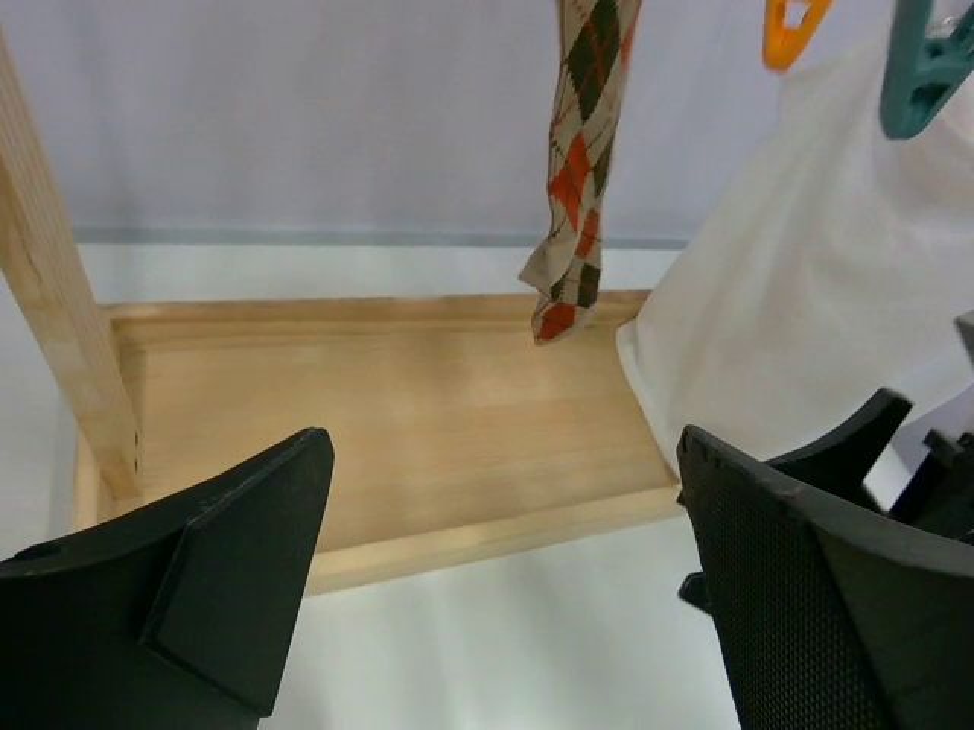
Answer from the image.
**Question:** In this image, is the teal clothespin less than 7 centimetres from the tips of the fingers?
**Answer:** No

**Question:** Give the lateral move that would center the gripper on the white bag-like garment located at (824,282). Use centimeters.
**Answer:** Right: 25.0 centimetres

**Question:** How far away along the pointing direction is the white bag-like garment from the gripper fingertips, in centimeters?
**Answer:** About 26.4 centimetres

